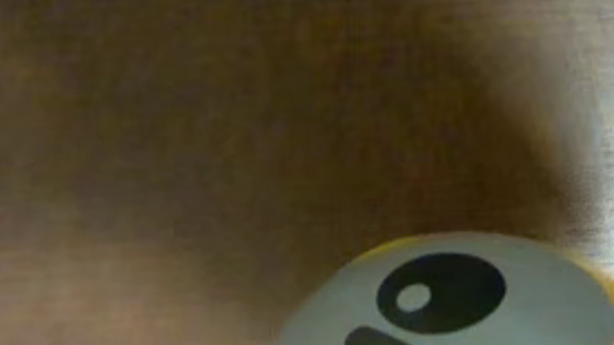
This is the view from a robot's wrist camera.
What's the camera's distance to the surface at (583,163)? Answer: 3.8 inches
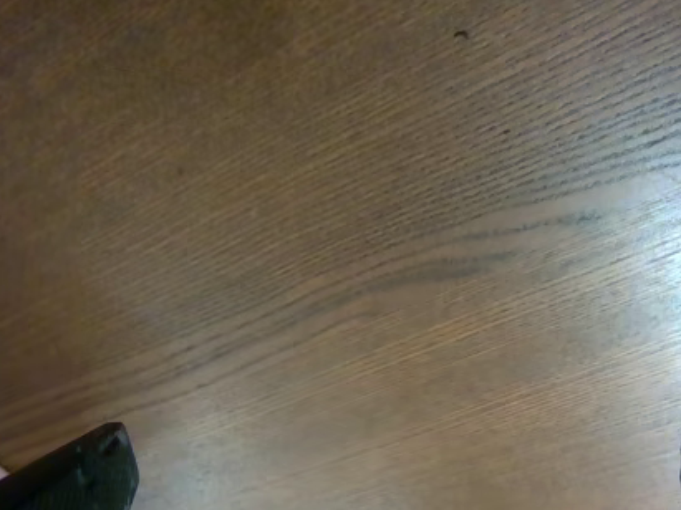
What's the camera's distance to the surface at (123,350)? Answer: 9.8 inches
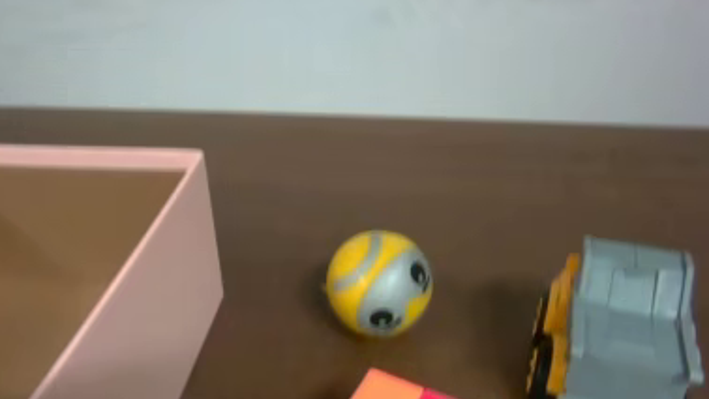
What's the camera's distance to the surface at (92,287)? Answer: 15.0 inches
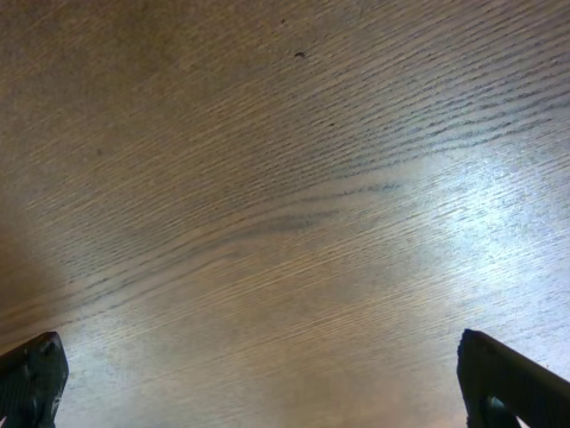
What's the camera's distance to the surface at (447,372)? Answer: 11.4 inches
